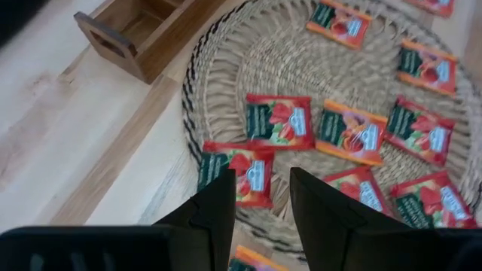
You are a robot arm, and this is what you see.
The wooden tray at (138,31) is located 0.287 metres from the end effector's fingertips.
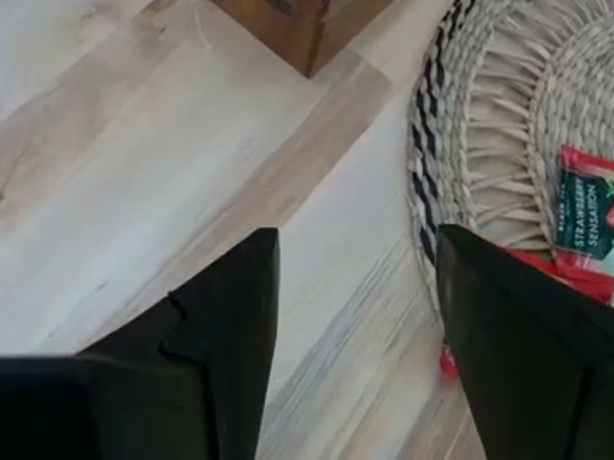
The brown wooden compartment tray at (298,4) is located 0.165 metres from the end effector's fingertips.
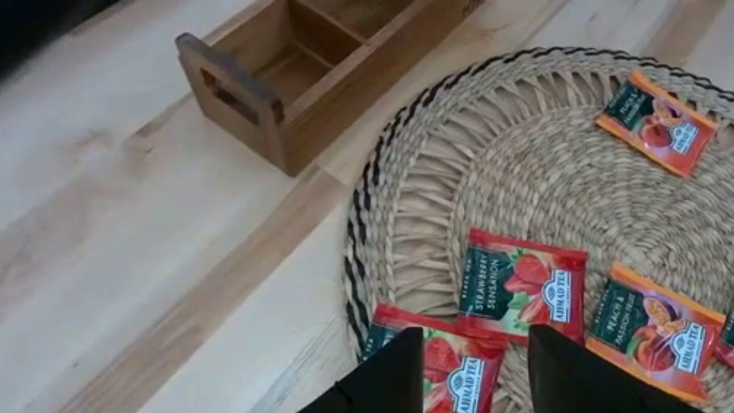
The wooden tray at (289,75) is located 0.279 metres from the end effector's fingertips.
